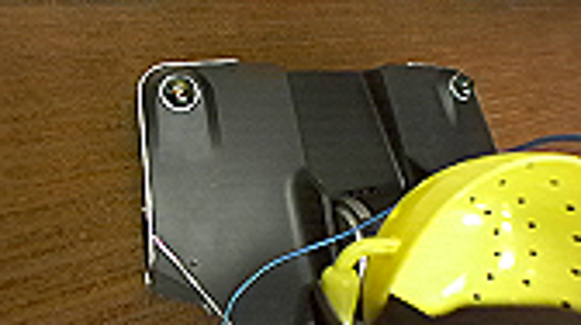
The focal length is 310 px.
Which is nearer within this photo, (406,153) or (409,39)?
(406,153)

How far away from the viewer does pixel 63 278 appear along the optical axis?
60.9 cm

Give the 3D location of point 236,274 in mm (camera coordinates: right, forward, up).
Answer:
(-68, 401, -144)

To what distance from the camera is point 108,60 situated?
27.33 inches

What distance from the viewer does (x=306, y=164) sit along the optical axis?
47.4cm

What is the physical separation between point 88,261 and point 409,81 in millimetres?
725

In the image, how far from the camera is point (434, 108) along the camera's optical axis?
608 millimetres

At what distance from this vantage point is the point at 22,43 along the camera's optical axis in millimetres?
659

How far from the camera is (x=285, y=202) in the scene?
0.446 metres

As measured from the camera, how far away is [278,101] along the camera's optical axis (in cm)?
49.5

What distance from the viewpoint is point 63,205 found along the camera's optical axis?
2.072 feet

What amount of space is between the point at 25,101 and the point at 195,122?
1.540ft

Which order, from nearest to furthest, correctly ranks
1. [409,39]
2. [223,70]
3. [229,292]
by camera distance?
[229,292]
[223,70]
[409,39]

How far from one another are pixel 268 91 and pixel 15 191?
0.505 meters

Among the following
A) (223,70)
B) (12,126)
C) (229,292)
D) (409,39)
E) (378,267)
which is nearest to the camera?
(378,267)

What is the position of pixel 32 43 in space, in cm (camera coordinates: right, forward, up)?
(-55.6, 67.6, 25.8)

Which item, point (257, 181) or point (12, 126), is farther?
point (12, 126)

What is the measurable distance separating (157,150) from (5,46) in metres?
0.473

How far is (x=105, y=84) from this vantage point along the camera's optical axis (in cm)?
68.1

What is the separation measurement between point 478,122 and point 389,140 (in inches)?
8.42

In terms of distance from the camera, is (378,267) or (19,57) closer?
(378,267)

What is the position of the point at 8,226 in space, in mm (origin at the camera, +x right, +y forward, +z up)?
(-489, 543, -112)

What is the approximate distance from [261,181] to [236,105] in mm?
123
